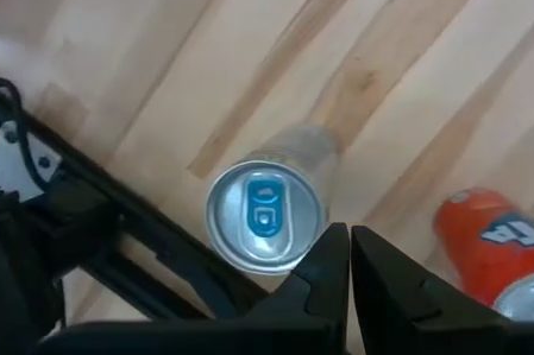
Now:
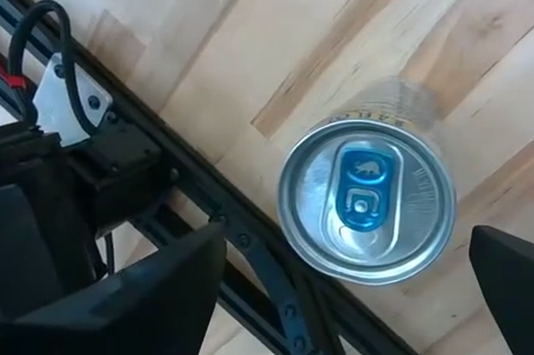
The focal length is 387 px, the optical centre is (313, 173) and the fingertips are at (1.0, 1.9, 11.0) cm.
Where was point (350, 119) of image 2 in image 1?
[249, 160]
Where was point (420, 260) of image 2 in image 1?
[305, 254]
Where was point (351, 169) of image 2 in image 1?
[254, 194]
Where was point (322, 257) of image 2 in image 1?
[242, 259]
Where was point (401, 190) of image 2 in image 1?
[289, 205]
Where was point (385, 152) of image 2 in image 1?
[276, 180]
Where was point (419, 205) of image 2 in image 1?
[303, 215]
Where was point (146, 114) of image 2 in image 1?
[92, 169]
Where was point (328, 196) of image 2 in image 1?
[242, 215]
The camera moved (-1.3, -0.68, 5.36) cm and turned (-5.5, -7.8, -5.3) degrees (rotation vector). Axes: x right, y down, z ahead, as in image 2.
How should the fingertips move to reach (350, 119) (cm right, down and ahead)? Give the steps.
Same point in image 1: (249, 160)
Lens distortion: small
Without the rotation = (249, 160) rotated by (5.5, 7.8, 5.3) degrees = (305, 120)
Disparity in x = 305 − 350 = -45 px
Pixels from centre = 305 − 313 = -8 px
Depth = (focal length × move right − pixels from centre × move ahead) / disparity = (387 × (-1.3) − (-8) × 5.36) / (-45) = (-503.1 − (-42.88)) / (-45) = -460.22 / (-45) = 10.2 cm
Right of the camera = (x − centre x) × depth / focal length = (350 − 313) × 10.2 / 387 = 1.0 cm
Down from the camera = (y − centre y) × depth / focal length = (119 − 173) × 10.2 / 387 = -1.4 cm
From the fingertips = (right, down, depth) − fingertips = (1.0, -1.4, 10.2) − (1.0, 1.9, 11.0) = (0.0, -3.3, -0.8) cm
Is that point where the fingertips would close? no
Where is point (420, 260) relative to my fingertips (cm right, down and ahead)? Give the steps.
Same point in image 1: (305, 254)
Lens distortion: small
Without the rotation = (305, 254) rotated by (5.5, 7.8, 5.3) degrees = (352, 218)
Disparity in x = 352 − 420 = -68 px
Pixels from centre = 352 − 313 = 39 px
Depth = (focal length × move right − pixels from centre × move ahead) / disparity = (387 × (-1.3) − 39 × 5.36) / (-68) = (-503.1 − 209.04) / (-68) = -712.14 / (-68) = 10.5 cm
Right of the camera = (x − centre x) × depth / focal length = (420 − 313) × 10.5 / 387 = 2.9 cm
Down from the camera = (y − centre y) × depth / focal length = (260 − 173) × 10.5 / 387 = 2.4 cm
From the fingertips = (right, down, depth) − fingertips = (2.9, 2.4, 10.5) − (1.0, 1.9, 11.0) = (1.9, 0.5, -0.5) cm
Is that point where the fingertips would close? yes
